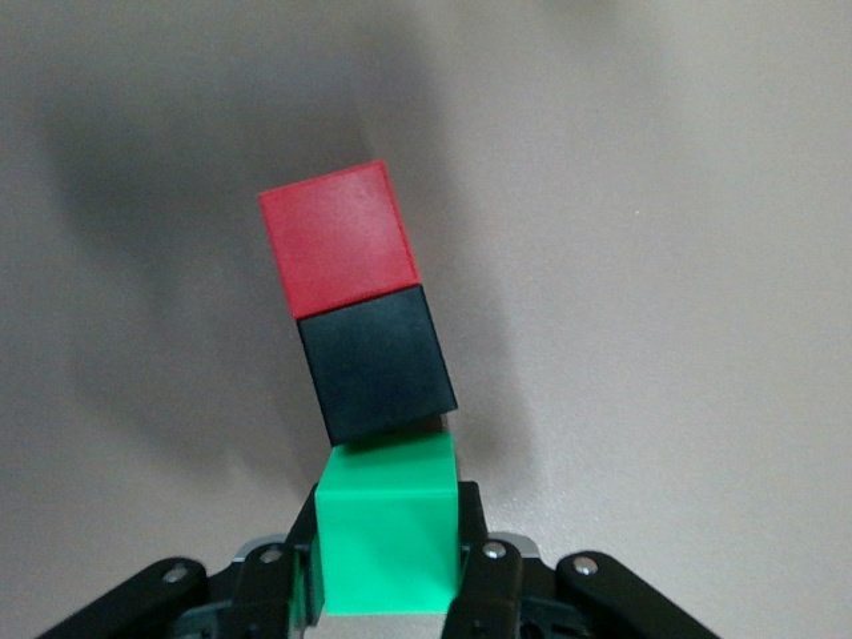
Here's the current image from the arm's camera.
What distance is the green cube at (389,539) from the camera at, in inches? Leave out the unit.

4.6

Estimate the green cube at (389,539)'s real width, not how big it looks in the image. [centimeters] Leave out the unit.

3.1

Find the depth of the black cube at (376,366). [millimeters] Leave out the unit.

127

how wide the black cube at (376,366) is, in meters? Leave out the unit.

0.032

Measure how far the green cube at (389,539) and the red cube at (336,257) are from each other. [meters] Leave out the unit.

0.068

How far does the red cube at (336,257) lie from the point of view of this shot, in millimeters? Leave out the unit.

129

